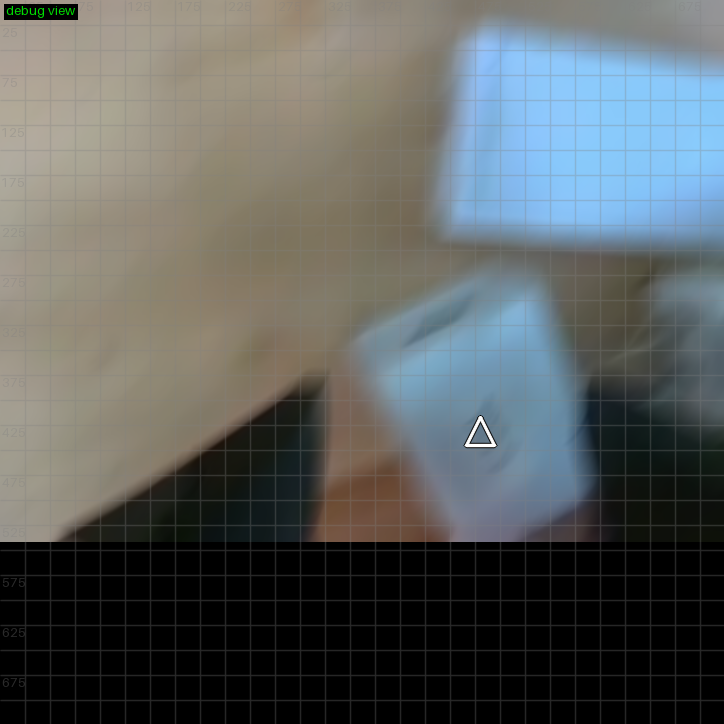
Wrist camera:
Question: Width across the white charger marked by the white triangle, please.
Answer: About 3.6 centimeters.

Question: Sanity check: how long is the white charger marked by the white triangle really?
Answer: About 5.3 centimeters.

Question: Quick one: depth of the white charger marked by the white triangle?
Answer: About 12.3 centimeters.

